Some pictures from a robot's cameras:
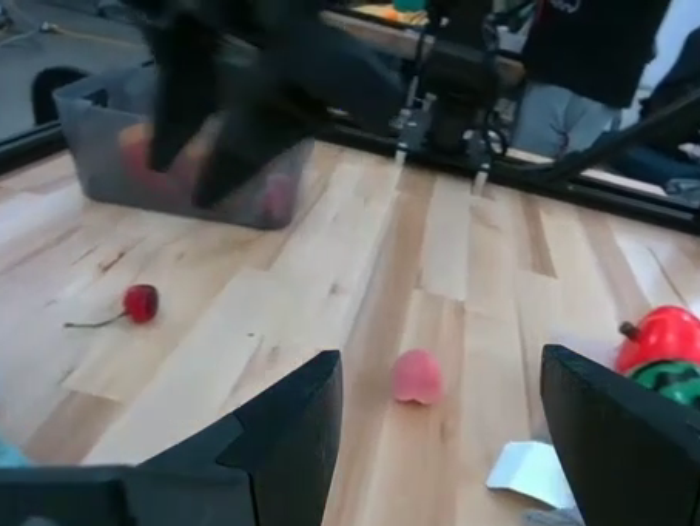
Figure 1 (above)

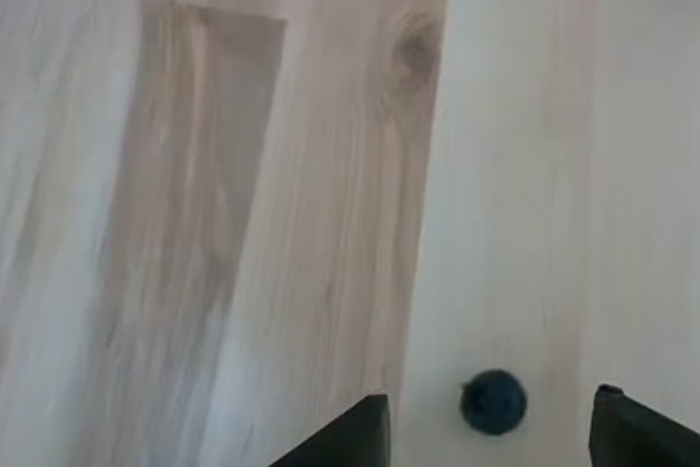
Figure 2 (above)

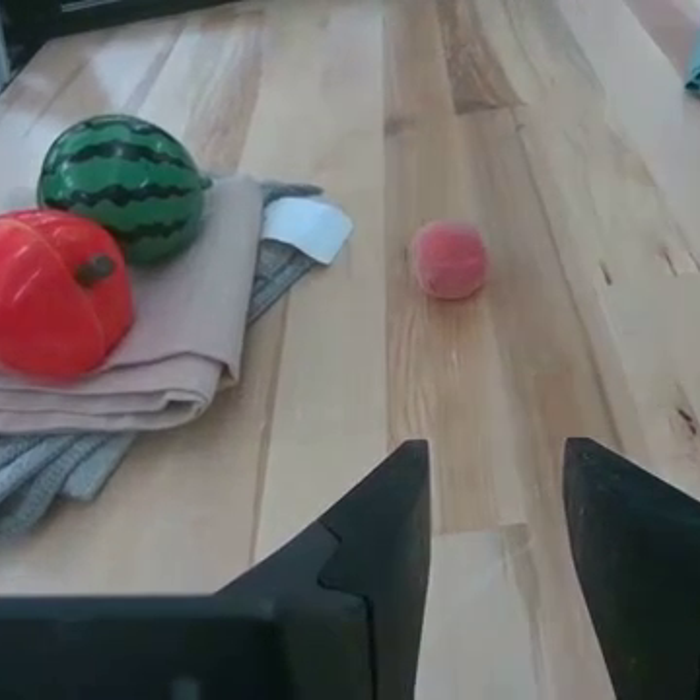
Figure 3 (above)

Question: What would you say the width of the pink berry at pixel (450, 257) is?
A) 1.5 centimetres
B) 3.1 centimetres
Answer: B

